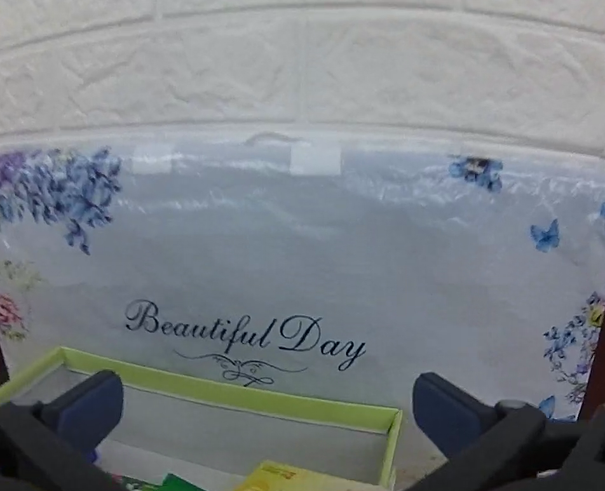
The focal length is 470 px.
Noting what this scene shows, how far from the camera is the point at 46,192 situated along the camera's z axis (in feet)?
1.033

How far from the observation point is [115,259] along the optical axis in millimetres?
314

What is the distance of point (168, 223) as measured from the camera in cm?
29.8

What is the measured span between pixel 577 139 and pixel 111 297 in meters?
0.335

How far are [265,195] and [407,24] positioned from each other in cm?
13.6

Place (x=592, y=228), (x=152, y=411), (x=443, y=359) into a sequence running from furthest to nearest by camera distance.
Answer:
(x=152, y=411)
(x=443, y=359)
(x=592, y=228)

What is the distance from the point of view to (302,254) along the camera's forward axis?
28.4cm

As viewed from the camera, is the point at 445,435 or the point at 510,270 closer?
the point at 445,435

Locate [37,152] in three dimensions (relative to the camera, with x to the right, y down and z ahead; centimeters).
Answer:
(-20.7, -7.5, 32.5)

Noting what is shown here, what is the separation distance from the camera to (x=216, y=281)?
302mm

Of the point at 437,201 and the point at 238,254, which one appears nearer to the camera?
the point at 437,201

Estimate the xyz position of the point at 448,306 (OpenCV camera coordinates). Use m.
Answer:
(0.088, 0.036, 0.272)

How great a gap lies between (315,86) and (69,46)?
7.65 inches

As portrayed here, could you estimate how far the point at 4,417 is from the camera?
7.3 centimetres

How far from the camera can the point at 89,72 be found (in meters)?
0.310

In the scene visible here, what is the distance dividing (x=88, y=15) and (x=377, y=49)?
0.214 metres

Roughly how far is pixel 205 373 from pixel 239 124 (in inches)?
6.89

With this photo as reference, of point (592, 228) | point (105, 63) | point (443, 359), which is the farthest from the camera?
point (105, 63)

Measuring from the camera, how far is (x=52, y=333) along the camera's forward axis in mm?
349

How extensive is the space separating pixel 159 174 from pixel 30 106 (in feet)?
0.494

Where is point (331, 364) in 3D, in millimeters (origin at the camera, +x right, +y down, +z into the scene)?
(19, 76, 297)

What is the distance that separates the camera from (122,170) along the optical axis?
0.977 ft

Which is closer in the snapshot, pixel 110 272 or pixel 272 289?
pixel 272 289
